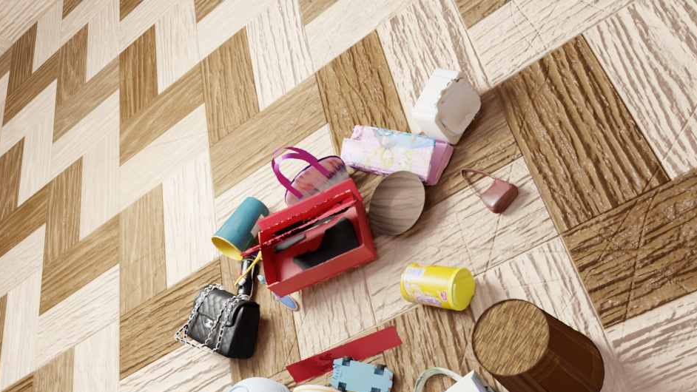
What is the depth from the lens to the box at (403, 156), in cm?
126.1
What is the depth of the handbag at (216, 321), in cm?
132.7
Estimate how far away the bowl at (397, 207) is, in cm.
120.8
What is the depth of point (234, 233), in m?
1.38
